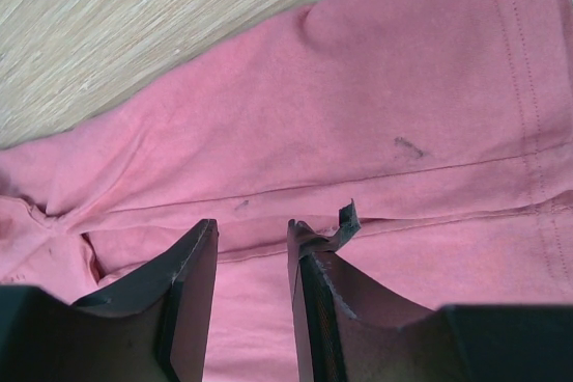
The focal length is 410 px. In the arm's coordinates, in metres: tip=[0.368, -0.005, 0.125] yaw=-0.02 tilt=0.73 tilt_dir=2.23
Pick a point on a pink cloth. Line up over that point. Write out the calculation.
Pink cloth: at (419, 94)
Where the gripper would land: (346, 156)
Error right in the image ≈ 0.036 m
Error up in the image ≈ 0.038 m
Image right, in the arm's axes = (cos(yaw), sin(yaw)) = (cos(-0.02), sin(-0.02)) = (1.000, -0.020)
Image up, in the arm's axes = (-sin(yaw), cos(yaw)) = (0.020, 1.000)
Move = error right × image right + error up × image up = 0.036 × (1.000, -0.020) + 0.038 × (0.020, 1.000) = (0.037, 0.037) m
New position = tip + move = (0.368, -0.005) + (0.037, 0.037) = (0.405, 0.032) m
Length of the move = √(0.037² + 0.037²) = 0.052 m
Lined up to begin with (within 0.02 m)? 0.052 ≥ 0.02, so no
